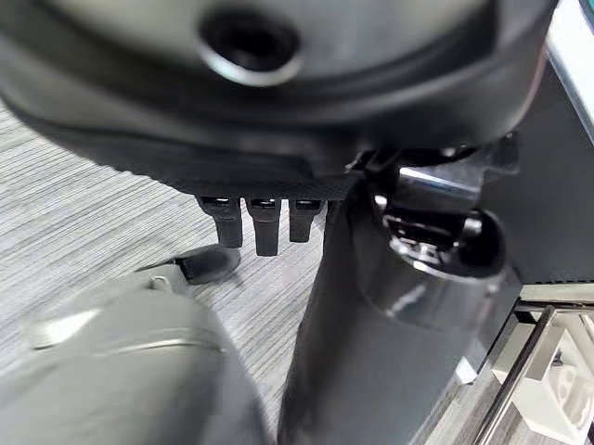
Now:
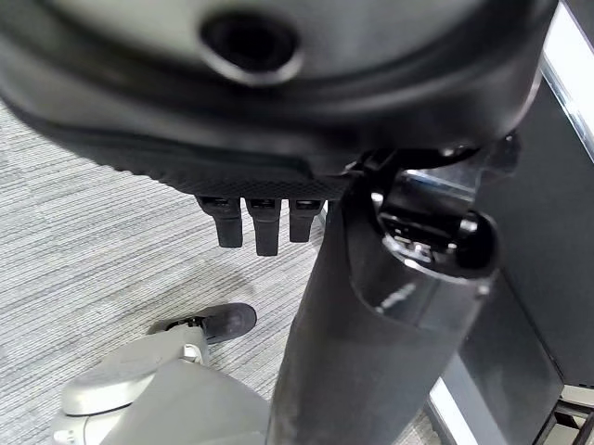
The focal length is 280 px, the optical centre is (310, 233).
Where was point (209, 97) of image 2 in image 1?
on the gripper
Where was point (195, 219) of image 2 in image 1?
hidden
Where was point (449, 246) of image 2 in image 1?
on the gripper
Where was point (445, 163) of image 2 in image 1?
on the gripper
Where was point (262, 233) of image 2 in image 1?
on the gripper
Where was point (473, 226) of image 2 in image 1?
on the gripper
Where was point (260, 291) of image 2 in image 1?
hidden
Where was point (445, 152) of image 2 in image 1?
on the gripper
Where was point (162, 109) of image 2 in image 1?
on the gripper
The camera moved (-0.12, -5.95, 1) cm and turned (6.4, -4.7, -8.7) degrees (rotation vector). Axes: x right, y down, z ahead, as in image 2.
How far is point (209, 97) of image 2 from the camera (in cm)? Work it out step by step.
In image 1: it moves with the camera, so can't triangulate
Depth ≈ 5.2 cm
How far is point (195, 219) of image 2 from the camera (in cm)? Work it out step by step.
In image 1: hidden, so can't triangulate
Depth ≈ 59.9 cm
